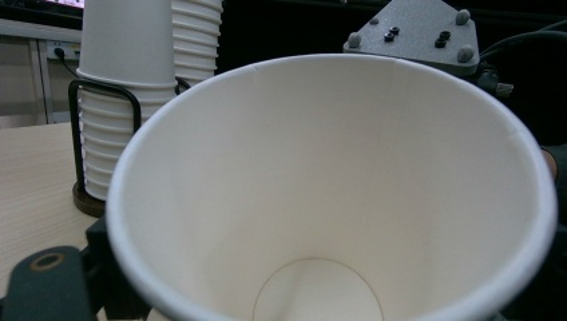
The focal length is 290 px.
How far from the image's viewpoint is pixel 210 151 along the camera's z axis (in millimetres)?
101

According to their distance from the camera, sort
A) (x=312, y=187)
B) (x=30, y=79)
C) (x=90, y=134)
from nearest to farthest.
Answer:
(x=312, y=187) → (x=90, y=134) → (x=30, y=79)

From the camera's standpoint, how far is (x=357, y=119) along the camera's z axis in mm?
116

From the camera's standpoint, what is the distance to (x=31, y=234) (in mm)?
250

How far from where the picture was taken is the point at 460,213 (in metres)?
0.081

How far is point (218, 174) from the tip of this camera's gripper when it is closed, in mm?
34

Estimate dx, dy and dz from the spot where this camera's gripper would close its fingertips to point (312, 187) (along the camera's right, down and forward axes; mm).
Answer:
(5, 6, 29)

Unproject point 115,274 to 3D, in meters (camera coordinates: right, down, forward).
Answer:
(-0.040, 0.027, 0.069)

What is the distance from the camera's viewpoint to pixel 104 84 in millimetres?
249

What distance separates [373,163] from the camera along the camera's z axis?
4.79 inches

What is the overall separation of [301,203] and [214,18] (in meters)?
0.296

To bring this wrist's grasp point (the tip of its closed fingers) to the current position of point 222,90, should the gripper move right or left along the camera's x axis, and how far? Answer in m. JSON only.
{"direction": "left", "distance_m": 0.030}

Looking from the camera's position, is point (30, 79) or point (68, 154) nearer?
point (68, 154)

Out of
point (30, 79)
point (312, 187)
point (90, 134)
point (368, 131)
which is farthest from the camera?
point (30, 79)

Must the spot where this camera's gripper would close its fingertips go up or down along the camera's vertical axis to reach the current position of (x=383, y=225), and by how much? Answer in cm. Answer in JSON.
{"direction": "down", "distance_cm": 2.1}

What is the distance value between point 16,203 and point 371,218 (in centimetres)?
34.0

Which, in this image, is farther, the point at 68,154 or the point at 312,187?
the point at 68,154

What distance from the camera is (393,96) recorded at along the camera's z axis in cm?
10.2

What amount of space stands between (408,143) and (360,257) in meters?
0.075

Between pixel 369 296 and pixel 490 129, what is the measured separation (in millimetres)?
103

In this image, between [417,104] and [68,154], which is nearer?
[417,104]

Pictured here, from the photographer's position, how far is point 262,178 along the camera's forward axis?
0.129 m

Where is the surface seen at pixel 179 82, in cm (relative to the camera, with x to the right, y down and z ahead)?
(-11.9, -9.1, 33.4)

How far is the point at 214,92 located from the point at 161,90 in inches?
8.09

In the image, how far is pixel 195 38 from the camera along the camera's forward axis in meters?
0.335

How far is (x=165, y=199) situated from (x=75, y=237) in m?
0.238

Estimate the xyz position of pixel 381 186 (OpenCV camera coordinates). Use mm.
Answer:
(41, 11, 122)
